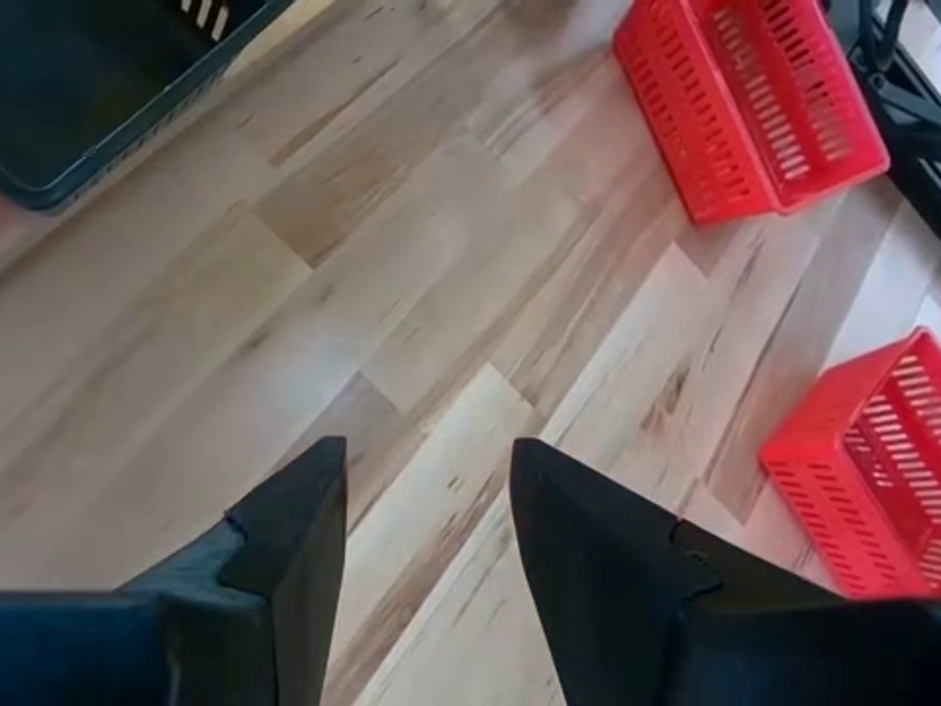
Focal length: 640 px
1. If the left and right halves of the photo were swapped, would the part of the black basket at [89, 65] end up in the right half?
Yes
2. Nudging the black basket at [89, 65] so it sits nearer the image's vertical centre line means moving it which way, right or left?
Right
